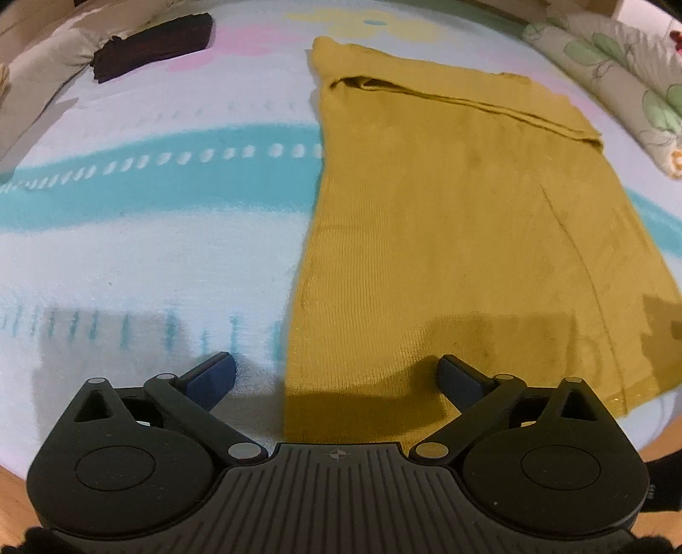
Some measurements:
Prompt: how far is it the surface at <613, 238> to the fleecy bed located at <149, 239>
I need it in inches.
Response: ~14.1 inches

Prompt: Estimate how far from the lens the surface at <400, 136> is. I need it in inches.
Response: 8.5 inches, roughly.

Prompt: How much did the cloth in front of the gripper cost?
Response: The photo can't show what the cloth cost, so I can't tell.

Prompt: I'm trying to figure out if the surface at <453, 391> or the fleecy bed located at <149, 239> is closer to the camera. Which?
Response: The closer one is the surface at <453, 391>.

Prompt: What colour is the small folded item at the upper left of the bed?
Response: Very dark brown or black

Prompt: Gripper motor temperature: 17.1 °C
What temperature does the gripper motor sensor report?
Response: The gripper motor sensor reports 17.1 °C.

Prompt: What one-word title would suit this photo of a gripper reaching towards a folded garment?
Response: Laundry

